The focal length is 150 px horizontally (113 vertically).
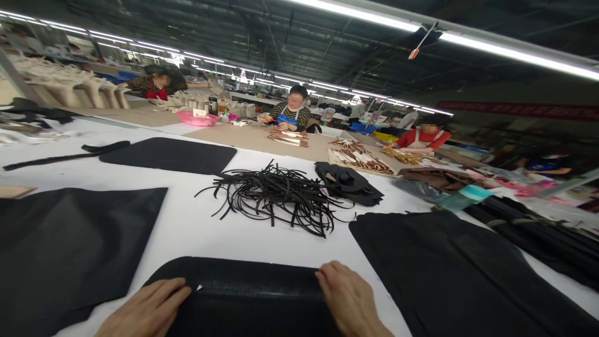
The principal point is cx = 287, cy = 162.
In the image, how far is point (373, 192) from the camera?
0.656m

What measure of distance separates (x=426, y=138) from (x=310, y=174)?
180.9cm

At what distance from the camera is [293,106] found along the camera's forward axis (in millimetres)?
1439

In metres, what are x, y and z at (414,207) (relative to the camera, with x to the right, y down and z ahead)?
(0.613, 0.285, 0.699)

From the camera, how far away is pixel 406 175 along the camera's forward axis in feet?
2.666

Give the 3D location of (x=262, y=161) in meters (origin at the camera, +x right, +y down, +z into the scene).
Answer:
(-0.134, -0.008, 0.757)

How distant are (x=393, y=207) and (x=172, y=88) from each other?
8.630 feet

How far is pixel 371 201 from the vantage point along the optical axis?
60.2cm

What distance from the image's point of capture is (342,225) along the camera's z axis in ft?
1.567

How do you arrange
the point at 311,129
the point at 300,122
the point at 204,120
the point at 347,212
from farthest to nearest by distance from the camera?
the point at 311,129 > the point at 300,122 > the point at 204,120 > the point at 347,212

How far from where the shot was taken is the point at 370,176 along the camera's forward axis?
2.998ft

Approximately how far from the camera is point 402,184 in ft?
2.670

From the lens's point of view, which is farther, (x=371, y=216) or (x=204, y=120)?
(x=204, y=120)

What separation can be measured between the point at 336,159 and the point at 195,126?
108.7 cm

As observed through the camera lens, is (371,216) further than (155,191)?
Yes

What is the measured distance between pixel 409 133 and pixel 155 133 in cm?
256.8

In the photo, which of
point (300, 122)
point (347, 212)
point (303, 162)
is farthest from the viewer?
point (300, 122)

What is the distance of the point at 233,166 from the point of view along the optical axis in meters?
0.656

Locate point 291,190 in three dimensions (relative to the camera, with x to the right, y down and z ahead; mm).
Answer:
(13, 127, 489)

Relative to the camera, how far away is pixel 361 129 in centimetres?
496.7

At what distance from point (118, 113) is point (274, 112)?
1210 millimetres

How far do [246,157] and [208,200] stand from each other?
1.217 ft

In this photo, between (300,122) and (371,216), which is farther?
(300,122)
